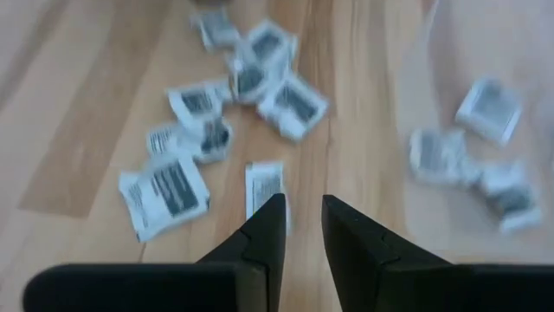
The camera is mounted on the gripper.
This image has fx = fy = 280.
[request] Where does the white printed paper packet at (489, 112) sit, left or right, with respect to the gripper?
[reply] right
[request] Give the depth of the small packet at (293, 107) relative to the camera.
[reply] 239mm
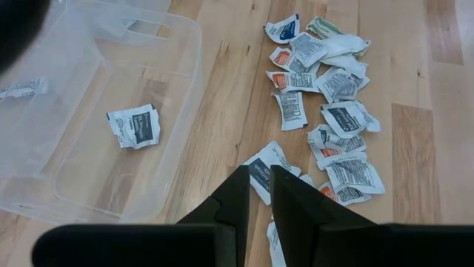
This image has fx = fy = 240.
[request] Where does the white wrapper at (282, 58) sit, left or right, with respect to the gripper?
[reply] right
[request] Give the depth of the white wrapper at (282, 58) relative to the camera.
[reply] 302mm
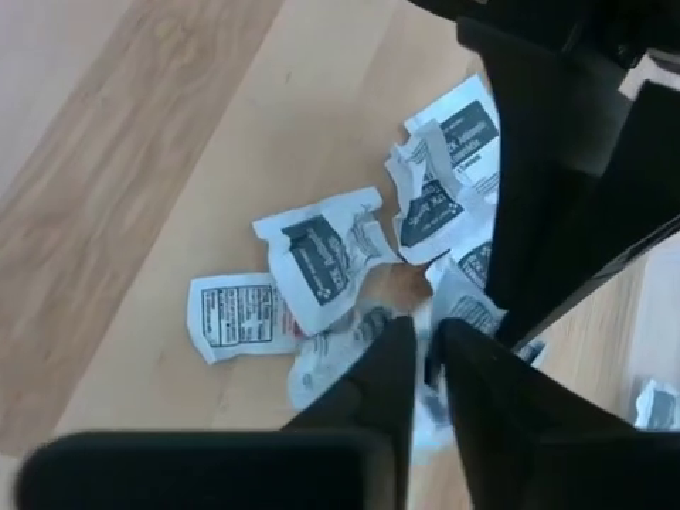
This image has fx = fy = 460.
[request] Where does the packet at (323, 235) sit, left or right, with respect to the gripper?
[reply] left
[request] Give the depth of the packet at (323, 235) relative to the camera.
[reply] 179mm
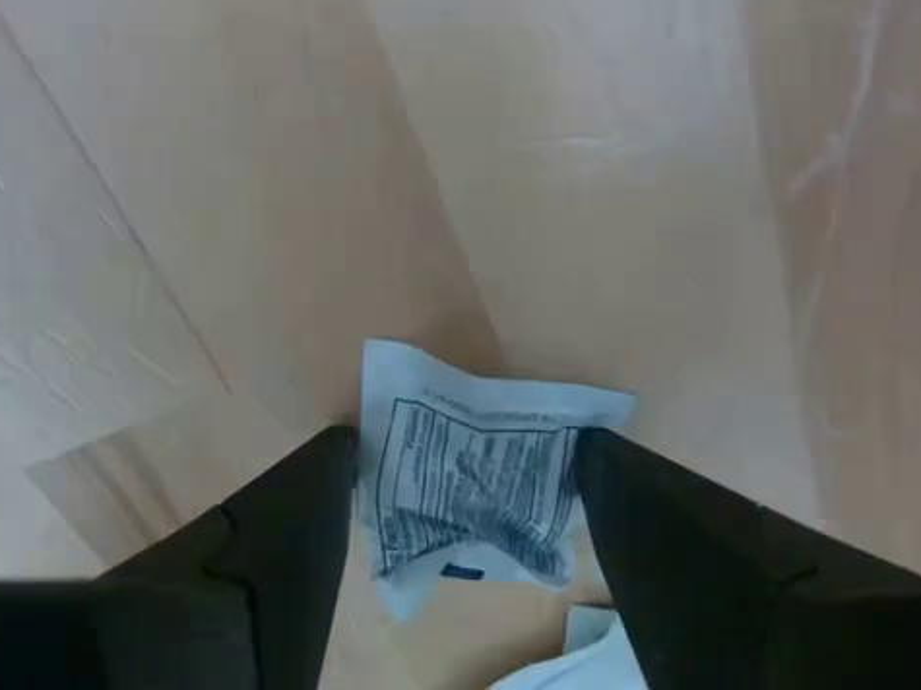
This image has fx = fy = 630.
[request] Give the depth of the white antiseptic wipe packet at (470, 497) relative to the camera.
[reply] 106mm
